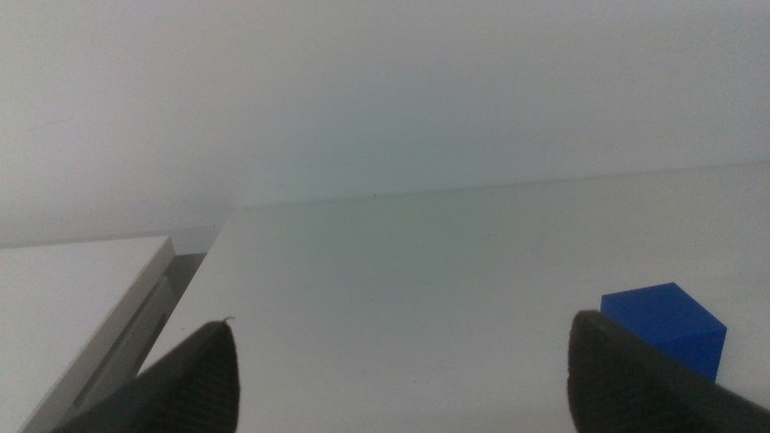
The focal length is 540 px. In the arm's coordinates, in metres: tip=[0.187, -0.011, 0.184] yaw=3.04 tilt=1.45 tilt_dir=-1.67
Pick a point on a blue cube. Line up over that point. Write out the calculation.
Blue cube: pixel (656, 310)
Spot straight below the gripper: below the picture
Gap right in the picture ≈ 0.155 m
Gap up in the picture ≈ 0.178 m
Picture right, in the arm's axes = (cos(yaw), sin(yaw)) = (cos(3.04), sin(3.04)) = (-0.995, 0.101)
Picture up, in the arm's axes = (-sin(yaw), cos(yaw)) = (-0.101, -0.995)
Move = gap right × picture right + gap up × picture up = 0.155 × (-0.995, 0.101) + 0.178 × (-0.101, -0.995) = (-0.172, -0.161) m
Target = tip + move = (0.187, -0.011) + (-0.172, -0.161) = (0.015, -0.172) m
Distance to move = √((-0.172)² + (-0.161)²) = 0.236 m
Lined up to begin with (within 0.02 m)? 0.236 ≥ 0.02, so no
